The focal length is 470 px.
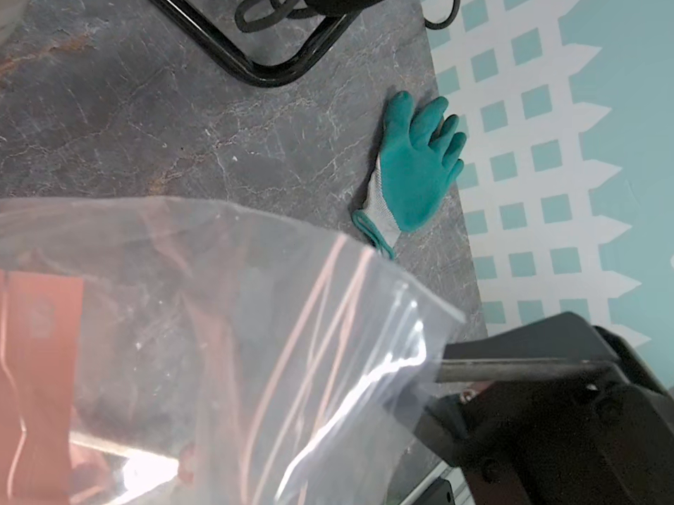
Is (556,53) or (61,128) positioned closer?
(61,128)

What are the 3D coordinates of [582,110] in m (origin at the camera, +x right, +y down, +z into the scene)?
(0.259, -0.145, 0.591)

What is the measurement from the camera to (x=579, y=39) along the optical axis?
578 millimetres

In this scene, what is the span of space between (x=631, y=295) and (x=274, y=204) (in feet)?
1.424

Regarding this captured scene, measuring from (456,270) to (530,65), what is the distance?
0.772 feet

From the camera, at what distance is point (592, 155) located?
594mm

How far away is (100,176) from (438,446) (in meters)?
0.247

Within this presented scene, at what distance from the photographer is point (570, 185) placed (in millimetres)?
613

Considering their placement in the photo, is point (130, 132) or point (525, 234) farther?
point (525, 234)

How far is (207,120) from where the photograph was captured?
0.357m

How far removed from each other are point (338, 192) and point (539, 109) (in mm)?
291

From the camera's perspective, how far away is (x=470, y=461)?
0.179 meters

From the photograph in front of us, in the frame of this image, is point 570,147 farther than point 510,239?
No

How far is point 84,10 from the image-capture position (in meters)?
0.289

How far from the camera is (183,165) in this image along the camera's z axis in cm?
33.5

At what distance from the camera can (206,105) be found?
0.358m

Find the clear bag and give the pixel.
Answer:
(149, 318)

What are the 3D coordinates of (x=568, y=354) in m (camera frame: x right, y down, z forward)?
(0.066, 0.029, 0.156)
